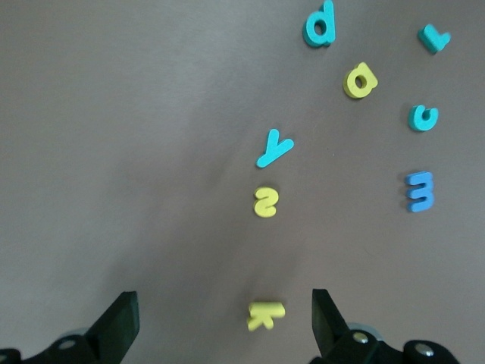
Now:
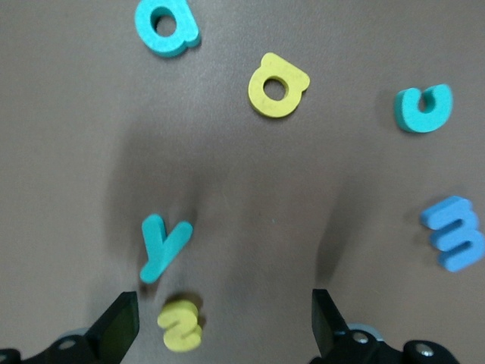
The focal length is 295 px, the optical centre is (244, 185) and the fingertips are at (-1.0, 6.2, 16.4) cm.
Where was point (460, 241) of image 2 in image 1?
[421, 196]
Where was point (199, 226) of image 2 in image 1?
[297, 145]
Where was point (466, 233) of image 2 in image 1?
[425, 192]
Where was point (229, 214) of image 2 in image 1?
[313, 144]
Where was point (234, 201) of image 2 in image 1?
[317, 137]
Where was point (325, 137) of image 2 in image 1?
[373, 118]
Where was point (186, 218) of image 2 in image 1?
[291, 138]
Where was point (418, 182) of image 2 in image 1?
[409, 158]
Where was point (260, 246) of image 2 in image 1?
[322, 168]
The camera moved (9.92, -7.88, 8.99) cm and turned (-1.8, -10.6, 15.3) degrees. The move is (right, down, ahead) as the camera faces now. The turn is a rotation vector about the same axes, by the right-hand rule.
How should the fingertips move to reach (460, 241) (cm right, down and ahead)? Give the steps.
In image 1: (421, 196)
Lens distortion: small
Corrected for the turn = (421, 196) rotated by (1.8, 10.6, -15.3) degrees = (500, 126)
Disparity in y = 126 - 241 = -115 px
Pixels from centre = 126 - 185 = -59 px
Depth = (focal length * move down - pixels from centre * move ahead) / disparity = (295 * (-7.88) - (-59) * 8.99) / (-115) = (-2324.6 - (-530.41)) / (-115) = -1794.19 / (-115) = 15.6 cm
Right of the camera ~ 11.6 cm
Down from the camera ~ 3.0 cm
From the fingertips = (right, down, depth) - fingertips = (11.6, 3.0, 15.6) - (-1.0, 6.2, 16.4) = (12.6, -3.2, -0.8) cm
Would closing now pinch that exact spot? no
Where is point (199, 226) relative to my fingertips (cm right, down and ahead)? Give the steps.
In image 1: (297, 145)
Lens distortion: small
Corrected for the turn = (297, 145) rotated by (1.8, 10.6, -15.3) degrees = (341, 113)
Disparity in x = 341 - 199 = 142 px
Pixels from centre = 341 - 244 = 97 px
Depth = (focal length * move right - pixels from centre * move ahead) / disparity = (295 * 9.92 - 97 * 8.99) / 142 = (2926.4 - 872.03) / 142 = 2054.37 / 142 = 14.5 cm
Right of the camera = (x - centre x) * depth / focal length = (199 - 244) * 14.5 / 295 = -2.2 cm
Down from the camera = (y - centre y) * depth / focal length = (226 - 185) * 14.5 / 295 = 2.0 cm
From the fingertips = (right, down, depth) - fingertips = (-2.2, 2.0, 14.5) - (-1.0, 6.2, 16.4) = (-1.2, -4.2, -1.9) cm
Would closing now pinch that exact spot? no
